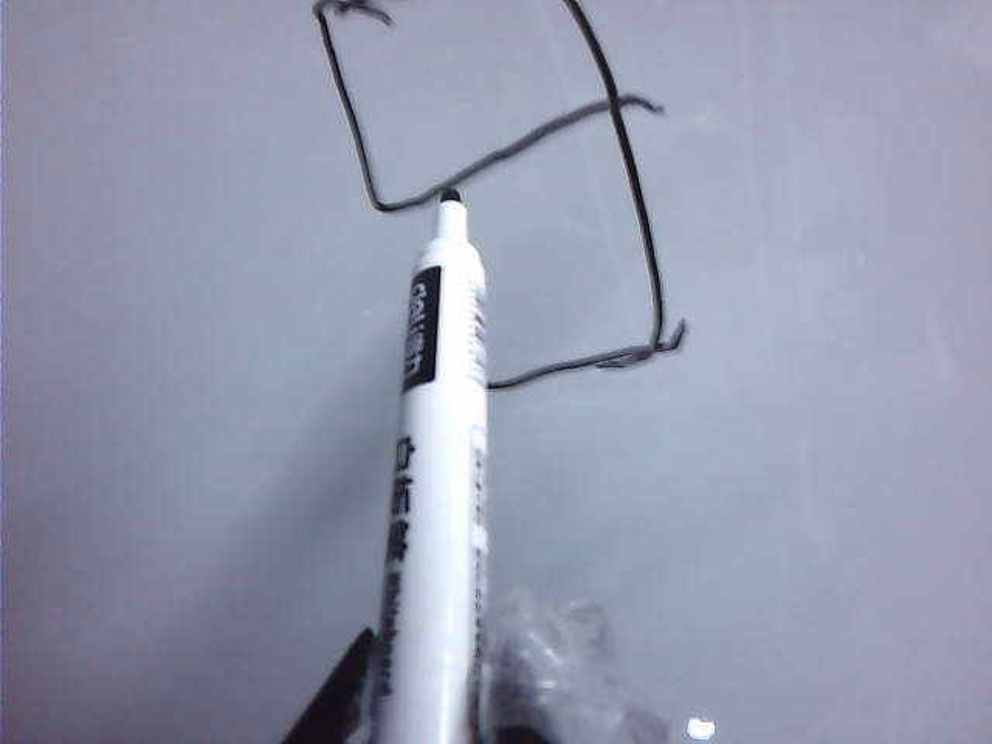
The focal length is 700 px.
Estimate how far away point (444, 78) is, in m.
0.193
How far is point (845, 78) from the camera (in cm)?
16.9
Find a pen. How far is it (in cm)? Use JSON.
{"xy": [436, 465], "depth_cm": 11.0}
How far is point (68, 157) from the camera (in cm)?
23.9
